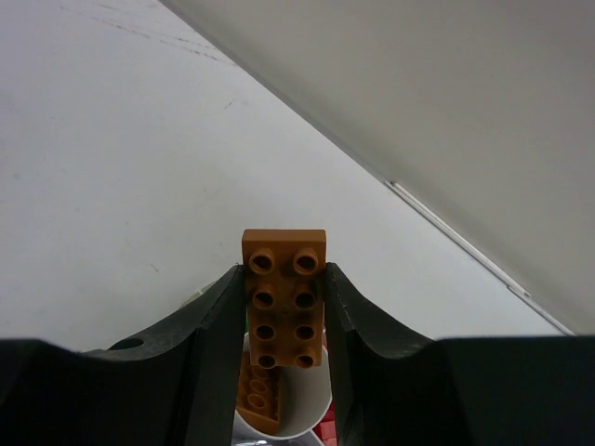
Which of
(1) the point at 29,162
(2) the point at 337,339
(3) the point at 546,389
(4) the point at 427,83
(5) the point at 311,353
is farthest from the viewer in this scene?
(4) the point at 427,83

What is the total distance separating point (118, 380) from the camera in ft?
0.150

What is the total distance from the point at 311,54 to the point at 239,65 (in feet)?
0.377

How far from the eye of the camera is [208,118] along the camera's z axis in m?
0.434

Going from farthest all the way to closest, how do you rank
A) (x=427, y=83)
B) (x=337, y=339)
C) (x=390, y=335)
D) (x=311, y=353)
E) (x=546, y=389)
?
(x=427, y=83) > (x=311, y=353) > (x=337, y=339) > (x=390, y=335) > (x=546, y=389)

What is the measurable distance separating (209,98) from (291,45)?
124 millimetres

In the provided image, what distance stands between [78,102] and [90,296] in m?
0.220

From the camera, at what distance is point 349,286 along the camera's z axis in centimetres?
11.5

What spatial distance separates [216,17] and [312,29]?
0.530ft

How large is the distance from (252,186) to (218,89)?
0.151m

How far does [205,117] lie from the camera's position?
43.4 cm

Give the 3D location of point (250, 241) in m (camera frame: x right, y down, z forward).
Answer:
(-0.019, 0.006, 0.141)

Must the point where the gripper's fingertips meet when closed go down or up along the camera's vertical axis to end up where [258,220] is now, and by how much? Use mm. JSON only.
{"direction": "up", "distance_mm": 24}

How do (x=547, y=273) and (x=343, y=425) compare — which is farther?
(x=547, y=273)

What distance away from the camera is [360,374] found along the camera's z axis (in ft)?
0.207

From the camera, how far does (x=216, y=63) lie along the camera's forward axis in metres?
0.487

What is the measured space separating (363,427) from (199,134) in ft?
1.307

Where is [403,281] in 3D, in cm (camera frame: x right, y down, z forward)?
(11.4, 6.1, 40.5)

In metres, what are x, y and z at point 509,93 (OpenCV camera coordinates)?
(0.203, -0.128, 0.351)

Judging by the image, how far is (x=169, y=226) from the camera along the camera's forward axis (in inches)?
13.82

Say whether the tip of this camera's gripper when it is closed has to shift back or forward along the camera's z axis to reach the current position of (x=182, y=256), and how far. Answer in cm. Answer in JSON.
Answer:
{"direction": "forward", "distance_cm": 19.1}

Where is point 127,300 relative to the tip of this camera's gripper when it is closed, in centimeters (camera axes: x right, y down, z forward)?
(-13.9, 4.4, 15.8)

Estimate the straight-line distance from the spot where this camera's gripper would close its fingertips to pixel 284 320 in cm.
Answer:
2.0

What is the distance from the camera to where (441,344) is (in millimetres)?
35

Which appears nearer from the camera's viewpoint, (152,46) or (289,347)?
(289,347)

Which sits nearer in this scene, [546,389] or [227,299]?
[546,389]

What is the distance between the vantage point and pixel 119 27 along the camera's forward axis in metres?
0.466
